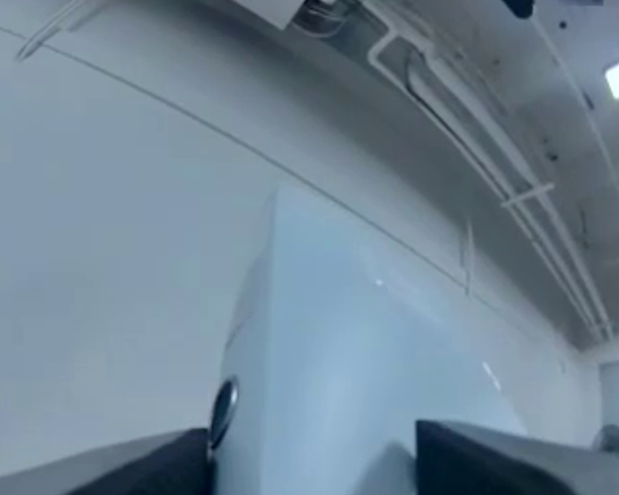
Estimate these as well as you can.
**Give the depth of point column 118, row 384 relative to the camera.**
Maybe 65 centimeters.

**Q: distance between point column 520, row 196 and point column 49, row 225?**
Looks like 240 centimeters.

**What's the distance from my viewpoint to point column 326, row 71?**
Somewhere near 187 centimeters.

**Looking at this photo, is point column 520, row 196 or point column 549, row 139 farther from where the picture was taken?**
It's point column 549, row 139.

